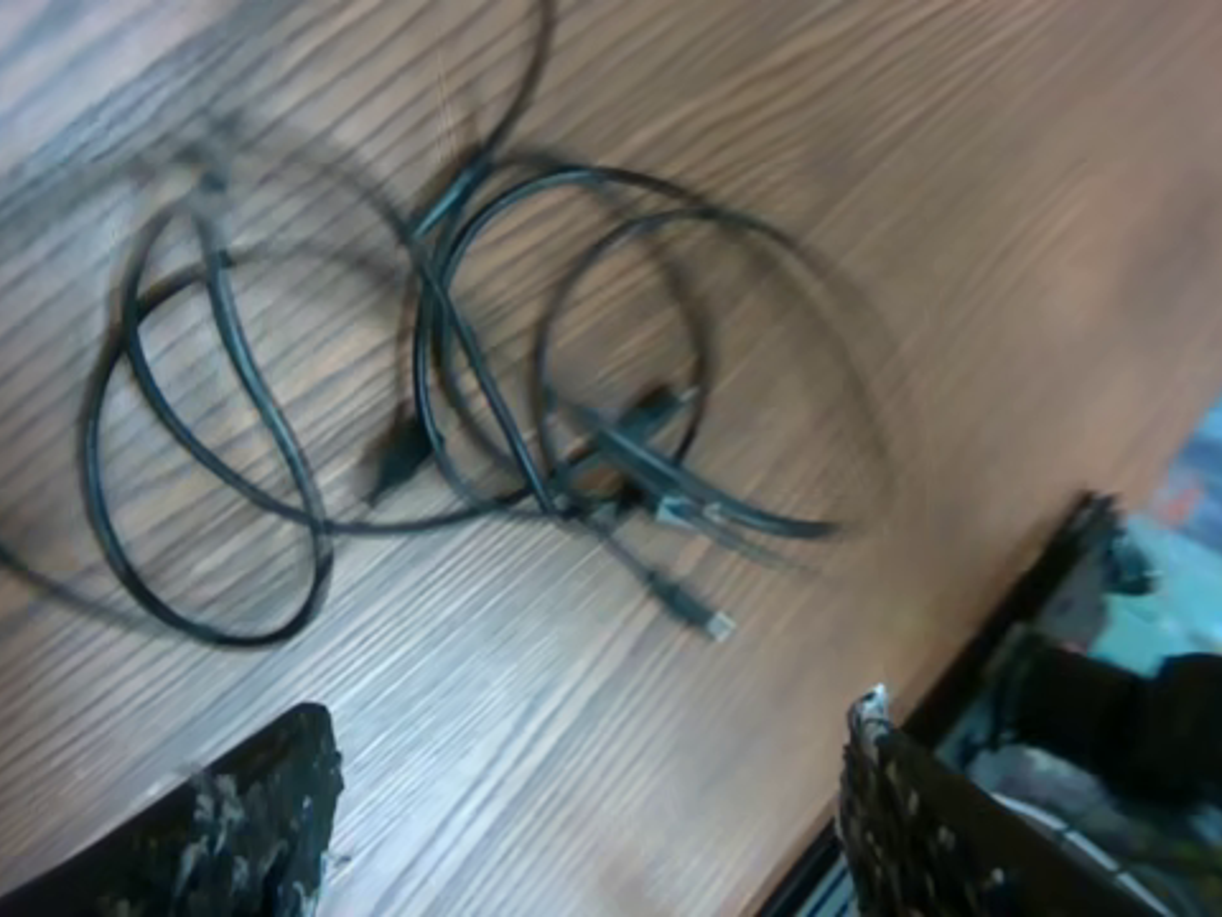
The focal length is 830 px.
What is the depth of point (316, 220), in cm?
27.0
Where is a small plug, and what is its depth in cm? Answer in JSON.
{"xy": [408, 449], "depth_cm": 29.9}
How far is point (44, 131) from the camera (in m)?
0.228
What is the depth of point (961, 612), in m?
0.499
